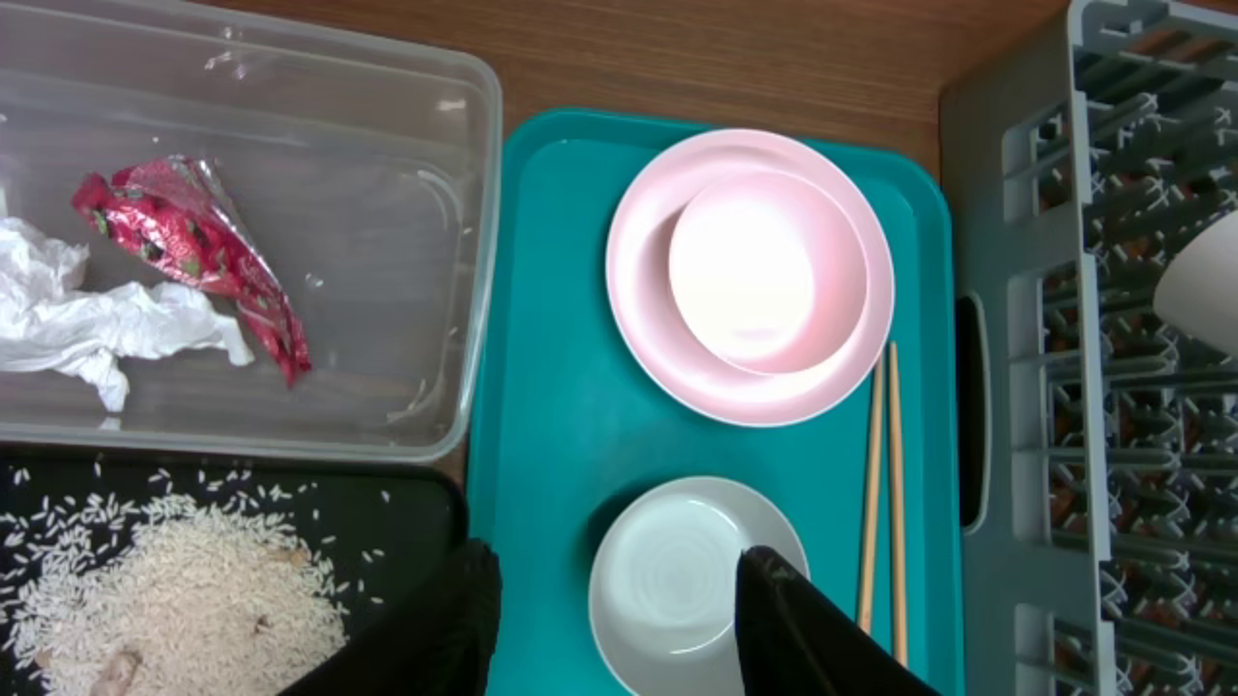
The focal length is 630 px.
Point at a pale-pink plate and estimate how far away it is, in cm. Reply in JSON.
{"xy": [741, 397], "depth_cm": 37.9}
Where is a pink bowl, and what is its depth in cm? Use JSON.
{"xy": [766, 252], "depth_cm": 39.9}
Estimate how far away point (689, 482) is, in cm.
34.8
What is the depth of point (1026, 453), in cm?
35.9
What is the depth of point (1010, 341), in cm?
37.5
